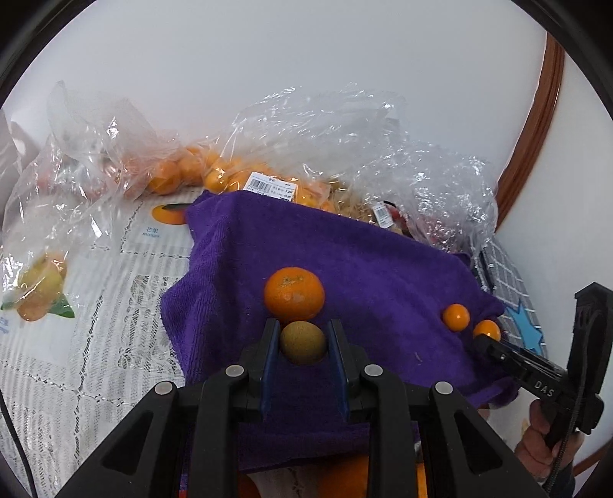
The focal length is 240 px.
camera to the surface at [387, 293] distance pls
Give it in inches.
Answer: About 9.2 inches.
From the camera's point of view, is the surface at [284, 389] more than 12 inches away? Answer yes or no.
Answer: No.
Find the distance between the surface at [413, 319] and the camera. Give it in inches.
Answer: About 8.5 inches.
Give the 3D distance separating the surface at [393, 386] and the surface at [387, 293]. Give it in inches.
Answer: About 6.9 inches.
Give the 3D distance separating the surface at [163, 335] and the surface at [413, 319]. Give it in inches.
Answer: About 8.7 inches.
Distance of the surface at [437, 152] relative to the surface at [361, 67]? Give it in inches.
Answer: About 7.1 inches.
From where this photo was taken, how far away is the surface at [163, 335]? Give it in inches.
Answer: About 5.0 inches.
